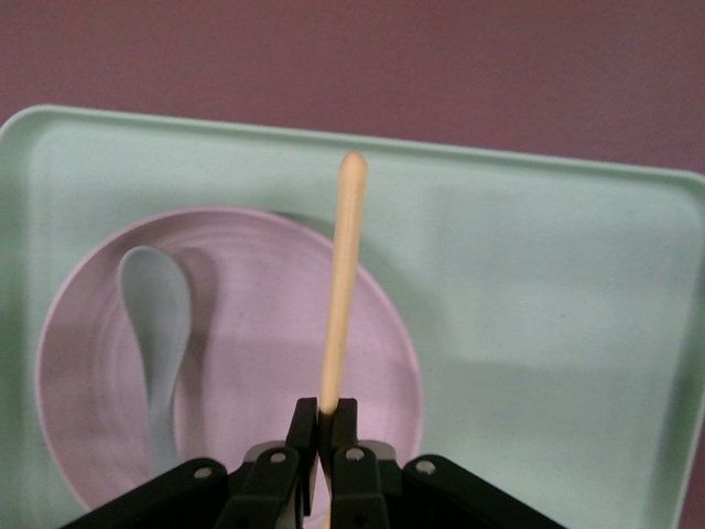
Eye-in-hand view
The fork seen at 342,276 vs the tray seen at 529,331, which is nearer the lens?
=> The fork.
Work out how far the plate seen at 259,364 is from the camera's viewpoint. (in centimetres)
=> 23.3 cm.
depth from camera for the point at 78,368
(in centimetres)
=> 22.8 cm.
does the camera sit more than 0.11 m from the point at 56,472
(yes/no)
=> Yes.
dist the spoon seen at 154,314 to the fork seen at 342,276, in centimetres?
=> 13.2 cm.
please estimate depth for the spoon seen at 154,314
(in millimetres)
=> 218 mm.
